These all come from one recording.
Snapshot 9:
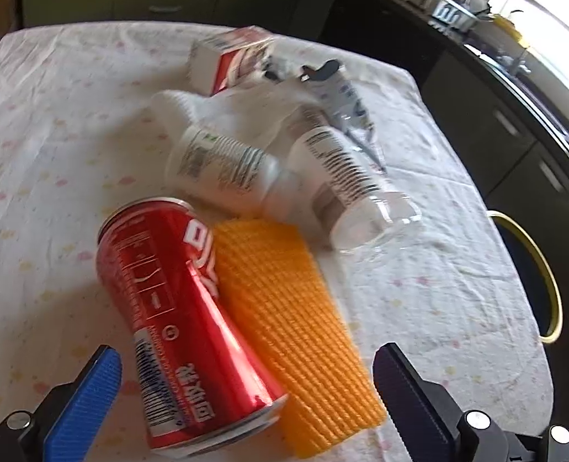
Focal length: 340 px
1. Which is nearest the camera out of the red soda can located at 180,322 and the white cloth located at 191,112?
the red soda can
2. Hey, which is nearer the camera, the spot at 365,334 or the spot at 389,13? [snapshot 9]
the spot at 365,334
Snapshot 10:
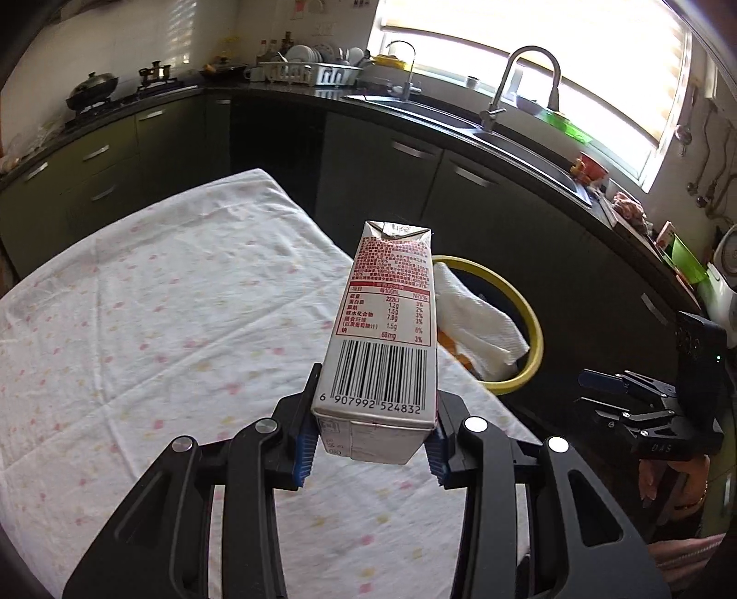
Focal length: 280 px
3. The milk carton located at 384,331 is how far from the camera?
9.8 cm
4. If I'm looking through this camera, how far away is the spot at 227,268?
26.7 cm
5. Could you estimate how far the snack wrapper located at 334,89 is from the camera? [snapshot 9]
24.2 cm
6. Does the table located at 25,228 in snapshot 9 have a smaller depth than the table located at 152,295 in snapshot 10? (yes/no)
yes
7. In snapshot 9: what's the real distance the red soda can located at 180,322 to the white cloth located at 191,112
17.0 cm
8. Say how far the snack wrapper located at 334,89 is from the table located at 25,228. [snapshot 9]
24.0 cm
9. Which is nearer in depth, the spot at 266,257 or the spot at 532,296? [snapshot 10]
the spot at 266,257
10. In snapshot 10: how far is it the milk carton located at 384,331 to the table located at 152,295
25.4 cm
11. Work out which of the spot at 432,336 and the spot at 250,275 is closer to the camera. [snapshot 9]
the spot at 250,275
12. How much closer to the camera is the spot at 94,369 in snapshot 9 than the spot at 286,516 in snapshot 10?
5.6 cm
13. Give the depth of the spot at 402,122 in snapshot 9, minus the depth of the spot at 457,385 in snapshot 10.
19.8 cm
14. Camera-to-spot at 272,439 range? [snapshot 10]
7.1 cm
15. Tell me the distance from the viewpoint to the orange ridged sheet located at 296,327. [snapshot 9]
17.1 cm
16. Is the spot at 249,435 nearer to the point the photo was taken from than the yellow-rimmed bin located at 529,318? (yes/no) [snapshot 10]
yes
